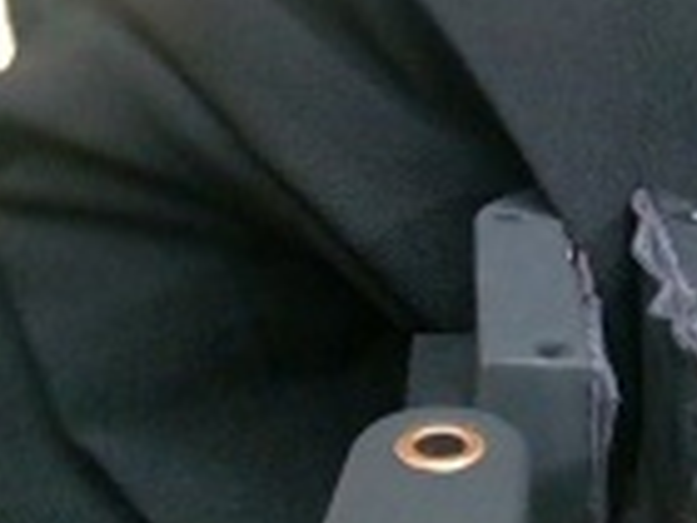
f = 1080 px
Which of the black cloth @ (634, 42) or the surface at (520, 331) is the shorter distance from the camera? The surface at (520, 331)
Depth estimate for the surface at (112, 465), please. 112 millimeters
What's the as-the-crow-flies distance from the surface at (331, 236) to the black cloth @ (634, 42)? 43 millimeters
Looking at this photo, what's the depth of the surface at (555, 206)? 109 millimeters
